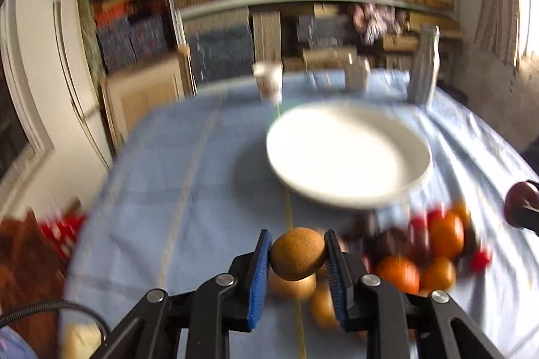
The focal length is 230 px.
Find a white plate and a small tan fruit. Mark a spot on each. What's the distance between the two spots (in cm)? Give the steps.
White plate: at (349, 155), depth ≈ 35.8 cm
Small tan fruit: at (297, 253), depth ≈ 10.1 cm
Difference across the image ≈ 11.0 cm
Depth difference = 35.8 − 10.1 = 25.7 cm
Straight-line distance = √(difference across the image² + depth difference²) = √(11.0² + 25.7²) = 28.0 cm
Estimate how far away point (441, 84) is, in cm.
145.5
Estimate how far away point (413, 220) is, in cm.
24.3
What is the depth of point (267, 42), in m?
1.206
